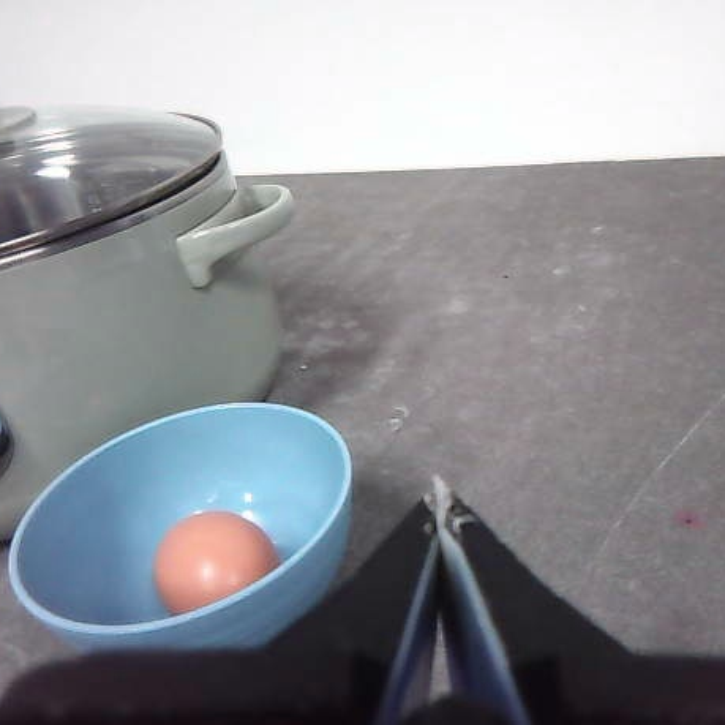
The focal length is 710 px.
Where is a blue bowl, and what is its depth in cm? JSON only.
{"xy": [262, 462], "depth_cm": 30.9}
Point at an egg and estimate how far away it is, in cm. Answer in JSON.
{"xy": [214, 552], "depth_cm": 26.1}
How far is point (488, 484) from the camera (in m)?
0.329
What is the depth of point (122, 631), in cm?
20.9
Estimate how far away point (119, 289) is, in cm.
29.4
